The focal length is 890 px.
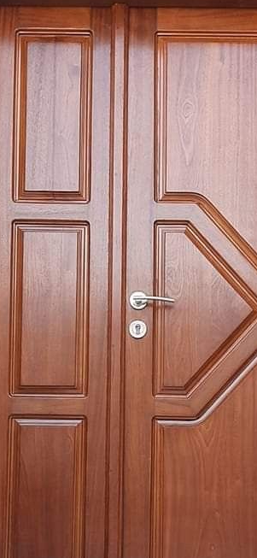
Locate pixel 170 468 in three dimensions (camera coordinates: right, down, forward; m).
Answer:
(0.13, 0.57, 2.65)

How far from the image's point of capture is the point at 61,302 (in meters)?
2.76

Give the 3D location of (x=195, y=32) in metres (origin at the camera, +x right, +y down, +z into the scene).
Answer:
(0.21, -0.75, 2.89)

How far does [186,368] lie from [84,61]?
3.28 ft

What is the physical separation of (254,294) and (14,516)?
3.25 ft

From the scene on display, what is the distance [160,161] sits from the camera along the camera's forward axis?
282 centimetres

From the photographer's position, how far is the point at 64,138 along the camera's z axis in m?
2.84

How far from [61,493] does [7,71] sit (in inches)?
51.4

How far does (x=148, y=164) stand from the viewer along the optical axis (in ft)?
9.23

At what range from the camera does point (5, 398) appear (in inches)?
106

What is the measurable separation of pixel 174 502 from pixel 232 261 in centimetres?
76

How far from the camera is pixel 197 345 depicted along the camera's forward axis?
2.72 m

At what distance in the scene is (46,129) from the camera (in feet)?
9.34

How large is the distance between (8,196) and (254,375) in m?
0.93

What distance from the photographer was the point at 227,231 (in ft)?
9.11

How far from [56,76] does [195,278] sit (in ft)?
2.47

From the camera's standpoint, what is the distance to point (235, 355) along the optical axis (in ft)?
8.88

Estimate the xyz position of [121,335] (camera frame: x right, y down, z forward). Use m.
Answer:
(-0.02, 0.17, 2.72)
